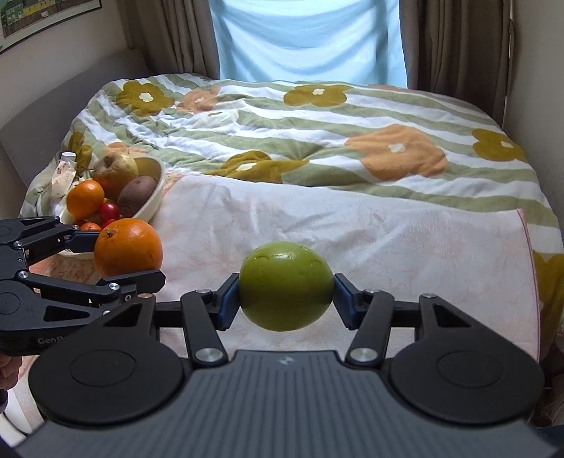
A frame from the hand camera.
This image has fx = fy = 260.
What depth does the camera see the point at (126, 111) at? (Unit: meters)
1.022 meters
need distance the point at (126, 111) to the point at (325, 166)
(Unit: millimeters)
1023 millimeters
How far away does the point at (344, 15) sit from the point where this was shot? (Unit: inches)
41.7 inches
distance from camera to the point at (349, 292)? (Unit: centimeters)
10.5 centimeters
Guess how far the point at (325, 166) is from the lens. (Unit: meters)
0.613 meters
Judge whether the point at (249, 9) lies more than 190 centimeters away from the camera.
No
